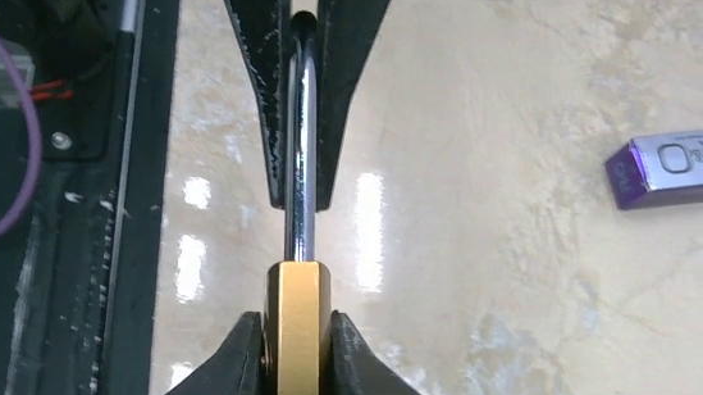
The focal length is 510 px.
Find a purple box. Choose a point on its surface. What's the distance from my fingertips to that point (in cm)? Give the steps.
Where the fingertips would meet: pixel (298, 322), depth ~ 14.9 cm
Purple box: pixel (656, 171), depth ~ 38.6 cm
Forward = object depth - fingertip depth = 38.6 - 14.9 = 23.7 cm
Right of the fingertips ~ 27.5 cm
Down from the fingertips ~ -8.8 cm
Total distance = sqrt(forward**2 + right**2 + down**2) = sqrt(23.7**2 + 27.5**2 + (-8.8)**2) = 37.4 cm
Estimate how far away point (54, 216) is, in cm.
40.9
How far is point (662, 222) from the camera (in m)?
0.420
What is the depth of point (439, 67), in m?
0.455
